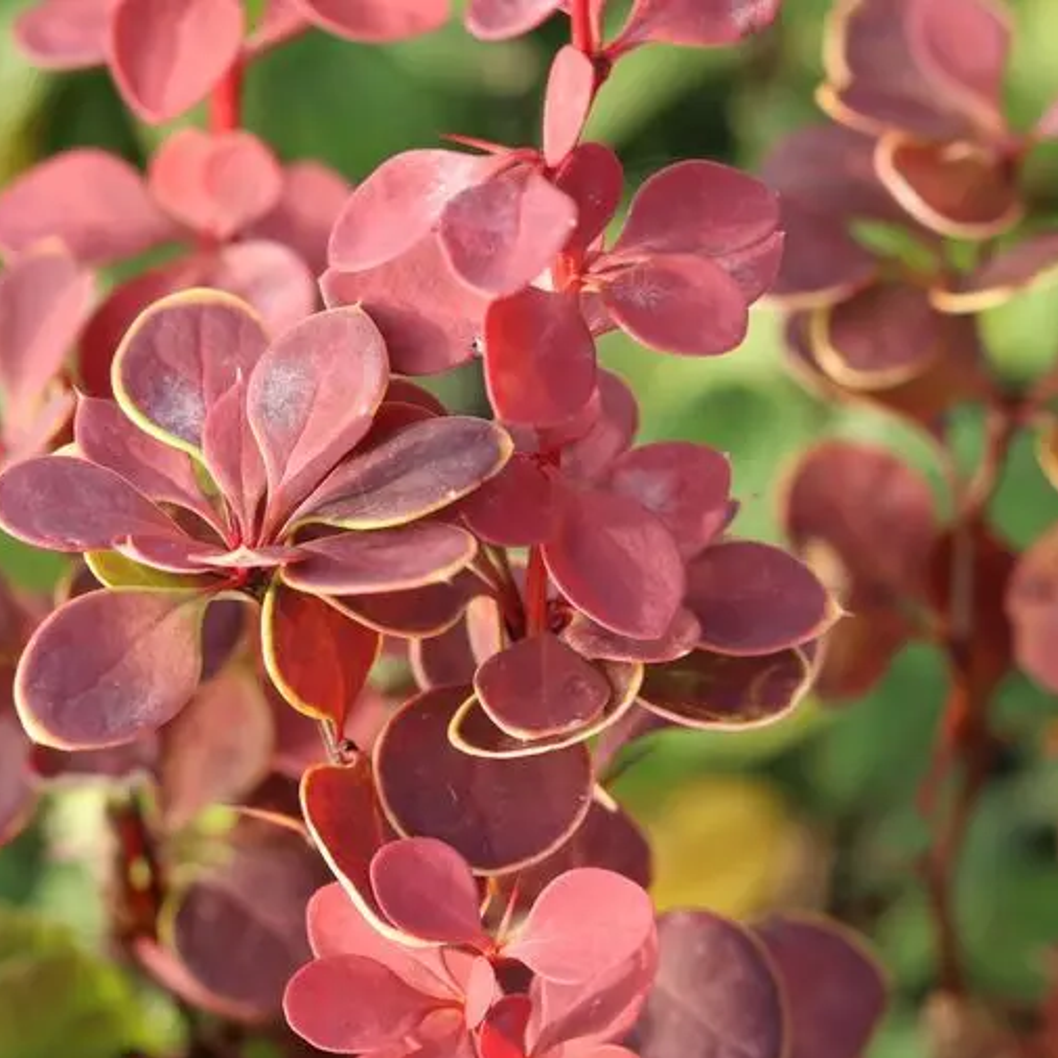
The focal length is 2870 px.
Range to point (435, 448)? 24.3 cm
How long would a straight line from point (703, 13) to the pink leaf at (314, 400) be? 5.0 cm
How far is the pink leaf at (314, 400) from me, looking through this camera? 24.8 cm
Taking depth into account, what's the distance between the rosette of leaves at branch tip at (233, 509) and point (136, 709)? 2.0 cm
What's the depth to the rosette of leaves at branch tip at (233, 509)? 25.3 cm
